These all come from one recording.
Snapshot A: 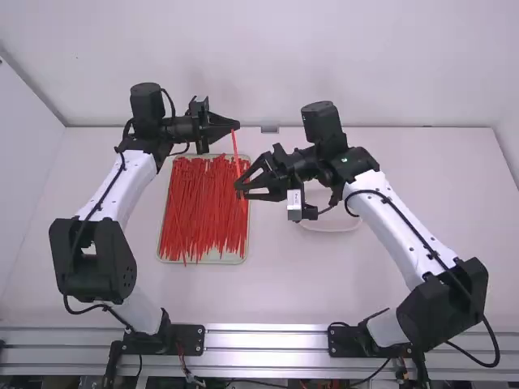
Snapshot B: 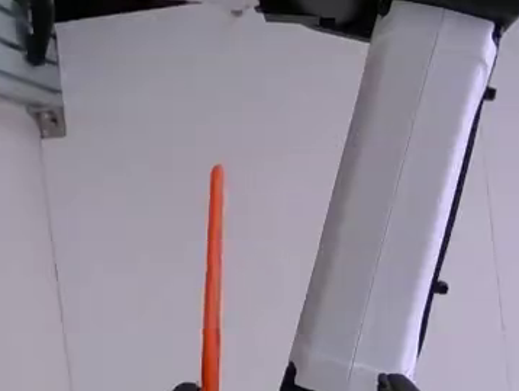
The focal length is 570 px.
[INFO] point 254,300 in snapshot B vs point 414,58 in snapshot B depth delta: 534 mm
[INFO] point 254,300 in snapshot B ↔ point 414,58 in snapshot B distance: 576 mm
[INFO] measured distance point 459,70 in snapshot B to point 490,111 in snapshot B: 545 mm
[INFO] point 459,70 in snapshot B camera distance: 243 mm
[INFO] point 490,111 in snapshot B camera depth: 739 mm
